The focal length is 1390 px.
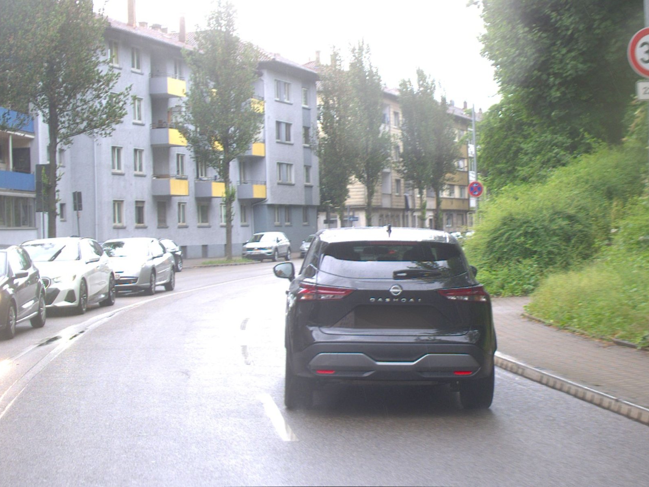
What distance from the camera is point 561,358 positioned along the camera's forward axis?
53.1ft

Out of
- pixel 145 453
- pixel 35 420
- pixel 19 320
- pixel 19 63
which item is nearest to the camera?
pixel 145 453

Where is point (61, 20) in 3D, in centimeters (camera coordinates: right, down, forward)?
(-790, -664, 4166)

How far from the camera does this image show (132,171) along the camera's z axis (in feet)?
234

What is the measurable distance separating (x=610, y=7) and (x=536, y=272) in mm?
14331

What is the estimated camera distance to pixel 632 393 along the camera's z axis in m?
12.8

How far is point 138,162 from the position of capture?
235ft

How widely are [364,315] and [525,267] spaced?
18606mm

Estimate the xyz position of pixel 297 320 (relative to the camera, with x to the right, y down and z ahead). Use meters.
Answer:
(-0.21, 0.61, 11.14)

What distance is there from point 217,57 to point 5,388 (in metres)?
57.3

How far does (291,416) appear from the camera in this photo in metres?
11.7

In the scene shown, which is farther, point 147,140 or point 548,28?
point 147,140

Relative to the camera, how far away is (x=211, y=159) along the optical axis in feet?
230

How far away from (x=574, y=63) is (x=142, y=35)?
3559 centimetres

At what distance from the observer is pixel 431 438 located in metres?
10.8

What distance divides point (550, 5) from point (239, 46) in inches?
1200

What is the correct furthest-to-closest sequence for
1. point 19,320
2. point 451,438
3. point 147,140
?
point 147,140 > point 19,320 > point 451,438

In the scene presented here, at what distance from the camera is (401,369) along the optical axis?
11.0 m

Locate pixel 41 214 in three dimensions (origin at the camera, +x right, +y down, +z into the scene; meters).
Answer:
(-12.71, -1.27, 62.47)

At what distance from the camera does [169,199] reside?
247ft

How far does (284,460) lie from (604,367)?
20.1 feet

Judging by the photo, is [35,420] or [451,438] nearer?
[451,438]

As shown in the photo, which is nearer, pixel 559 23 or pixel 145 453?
pixel 145 453
